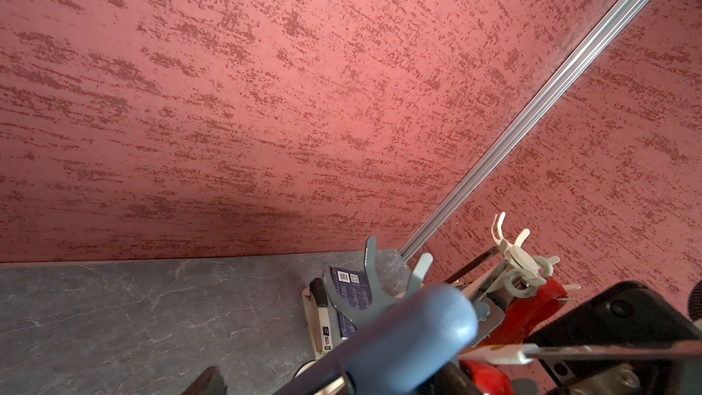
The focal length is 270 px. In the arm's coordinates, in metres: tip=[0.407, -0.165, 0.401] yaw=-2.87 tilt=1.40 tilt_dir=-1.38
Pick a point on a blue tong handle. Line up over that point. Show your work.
Blue tong handle: at (412, 331)
Going straight down, the gripper lands at: (329, 377)
Gap right in the picture: about 0.005 m
Gap up in the picture: about -0.004 m
Picture right, in the arm's axes = (cos(yaw), sin(yaw)) = (cos(-2.87), sin(-2.87)) = (-0.963, -0.268)
Picture up, in the arm's axes = (-sin(yaw), cos(yaw)) = (0.268, -0.963)
Move = gap right * picture right + gap up * picture up = 0.005 * (-0.963, -0.268) + (-0.004) * (0.268, -0.963) = (-0.006, 0.003) m
New position = tip + move = (0.407, -0.165) + (-0.006, 0.003) = (0.401, -0.162) m
Distance to move = sqrt((-0.006)^2 + 0.003^2) = 0.007 m
Lined up already (within 0.02 m)? 0.007 < 0.02, so yes
